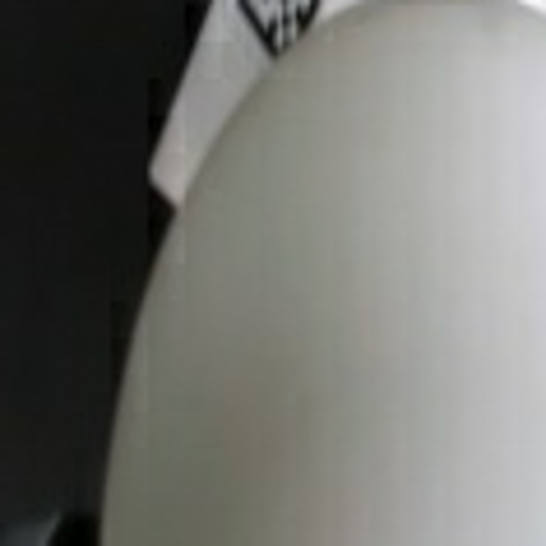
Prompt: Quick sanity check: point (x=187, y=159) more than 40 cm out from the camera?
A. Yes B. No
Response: B

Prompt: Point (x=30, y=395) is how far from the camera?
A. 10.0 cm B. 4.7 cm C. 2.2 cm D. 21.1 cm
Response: D

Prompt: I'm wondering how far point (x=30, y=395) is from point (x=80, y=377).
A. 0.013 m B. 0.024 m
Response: A

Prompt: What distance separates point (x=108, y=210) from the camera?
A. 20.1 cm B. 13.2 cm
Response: A

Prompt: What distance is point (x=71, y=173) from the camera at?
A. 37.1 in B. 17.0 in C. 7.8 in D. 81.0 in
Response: C

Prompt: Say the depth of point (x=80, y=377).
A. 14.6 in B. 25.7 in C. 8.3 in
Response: C

